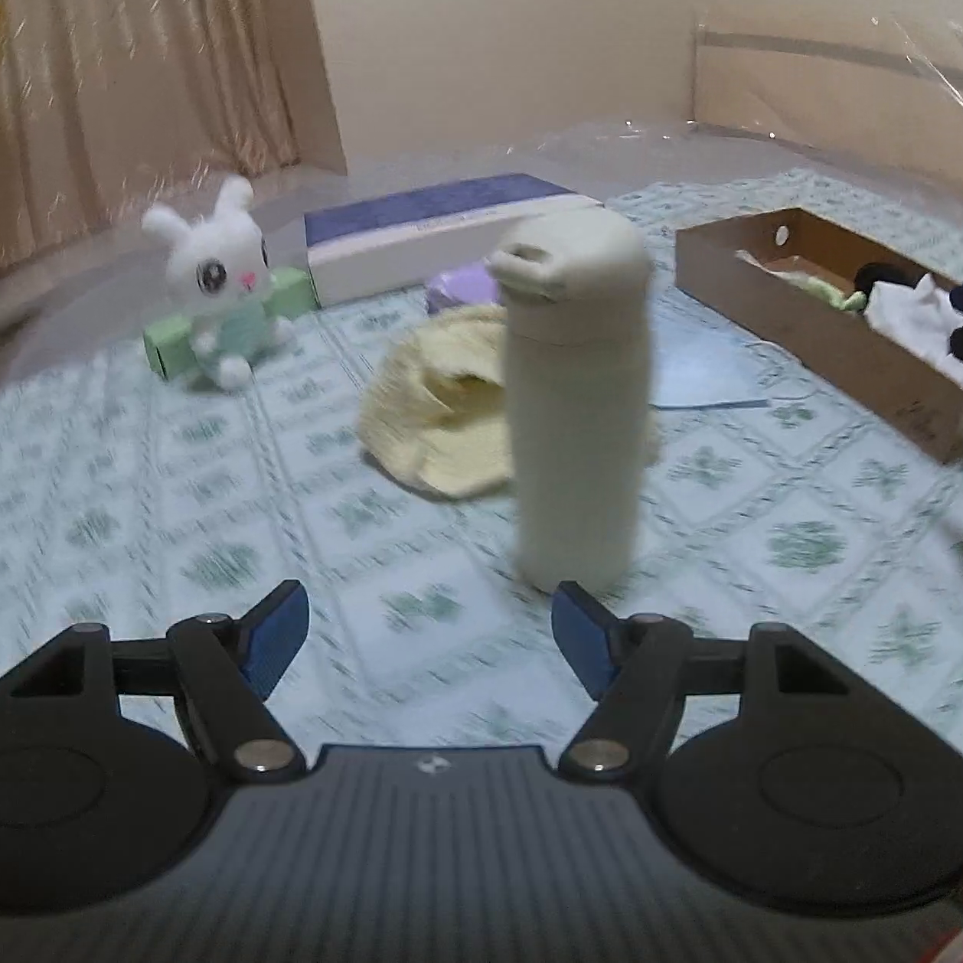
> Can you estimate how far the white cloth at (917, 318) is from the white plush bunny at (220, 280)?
Roughly 59.3 cm in a straight line.
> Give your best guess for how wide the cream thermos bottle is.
Maybe 6.0 cm.
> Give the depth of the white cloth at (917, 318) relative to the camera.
Roughly 33.3 cm from the viewpoint.
